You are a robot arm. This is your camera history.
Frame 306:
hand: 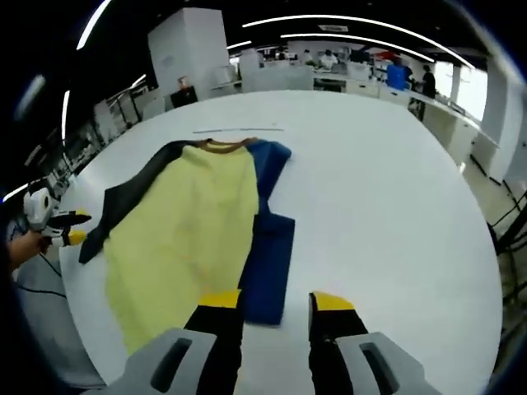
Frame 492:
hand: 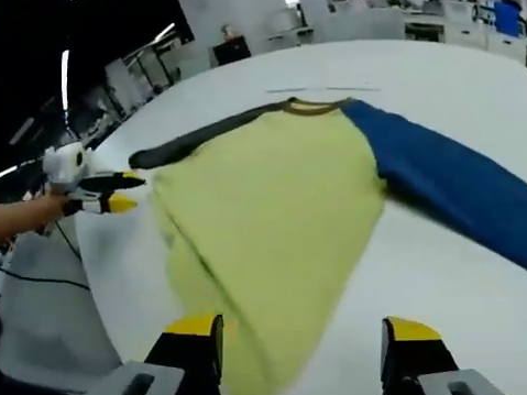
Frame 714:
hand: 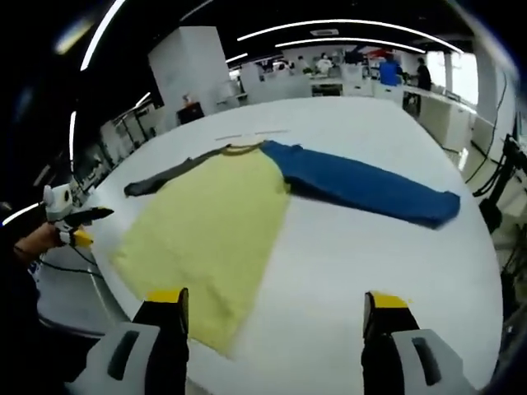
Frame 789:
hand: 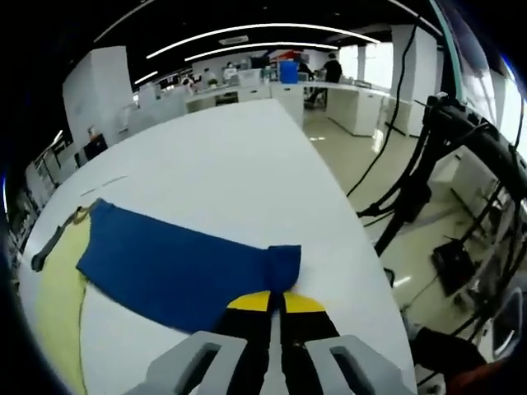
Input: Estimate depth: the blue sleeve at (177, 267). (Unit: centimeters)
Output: around 14.5 centimeters
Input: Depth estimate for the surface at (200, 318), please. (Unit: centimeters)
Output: around 11.1 centimeters
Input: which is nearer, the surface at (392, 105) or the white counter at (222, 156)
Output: the white counter at (222, 156)
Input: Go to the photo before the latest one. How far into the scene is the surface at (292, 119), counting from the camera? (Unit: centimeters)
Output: around 53.2 centimeters
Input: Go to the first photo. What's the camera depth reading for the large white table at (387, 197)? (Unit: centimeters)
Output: around 17.9 centimeters
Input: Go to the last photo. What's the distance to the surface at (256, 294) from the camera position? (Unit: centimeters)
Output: around 10.1 centimeters
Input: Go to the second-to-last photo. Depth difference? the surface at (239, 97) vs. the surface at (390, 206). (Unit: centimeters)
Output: around 220.5 centimeters
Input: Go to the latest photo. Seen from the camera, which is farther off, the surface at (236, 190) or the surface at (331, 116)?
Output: the surface at (331, 116)
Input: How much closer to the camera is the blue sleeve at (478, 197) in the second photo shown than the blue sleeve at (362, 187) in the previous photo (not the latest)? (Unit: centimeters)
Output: 8.7 centimeters
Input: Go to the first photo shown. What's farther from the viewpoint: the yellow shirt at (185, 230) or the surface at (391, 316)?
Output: the yellow shirt at (185, 230)
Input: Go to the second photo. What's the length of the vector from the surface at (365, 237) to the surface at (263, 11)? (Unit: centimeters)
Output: around 312.6 centimeters
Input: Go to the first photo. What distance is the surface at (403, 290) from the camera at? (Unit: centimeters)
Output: around 11.1 centimeters
